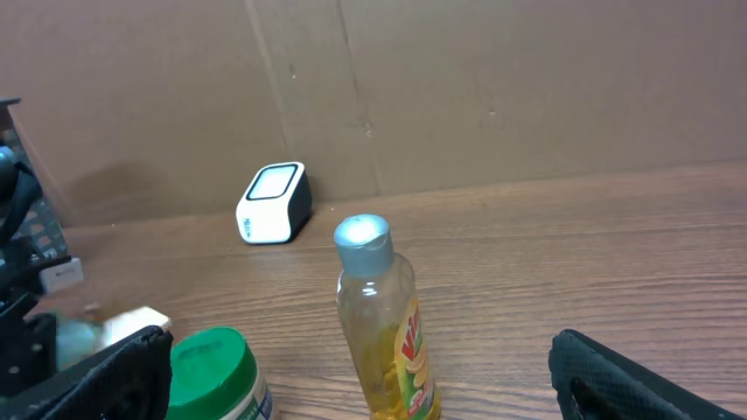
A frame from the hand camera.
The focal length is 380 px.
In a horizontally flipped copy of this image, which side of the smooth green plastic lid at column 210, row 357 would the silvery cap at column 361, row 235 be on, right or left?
Left.
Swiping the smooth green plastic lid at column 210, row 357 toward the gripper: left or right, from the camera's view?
Right.
